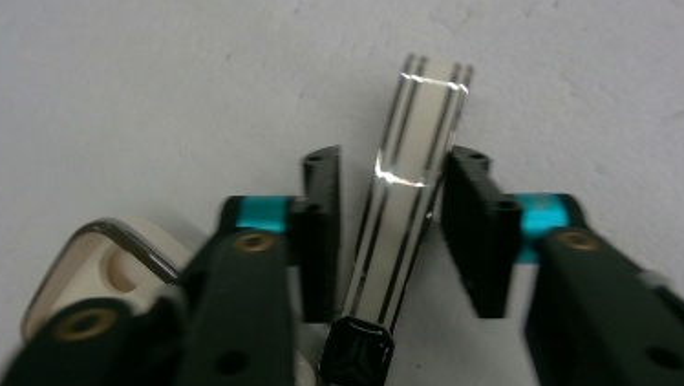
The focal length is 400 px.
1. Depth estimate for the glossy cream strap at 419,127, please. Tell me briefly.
Approximately 9.9 cm.
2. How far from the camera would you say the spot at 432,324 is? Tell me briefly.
It's roughly 10.1 cm from the lens.
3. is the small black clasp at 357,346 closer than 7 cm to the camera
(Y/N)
N.
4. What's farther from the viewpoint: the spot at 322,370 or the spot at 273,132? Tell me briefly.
The spot at 273,132 is further away.
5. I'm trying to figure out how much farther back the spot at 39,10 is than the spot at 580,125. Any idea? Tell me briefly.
3.0 cm, approximately.
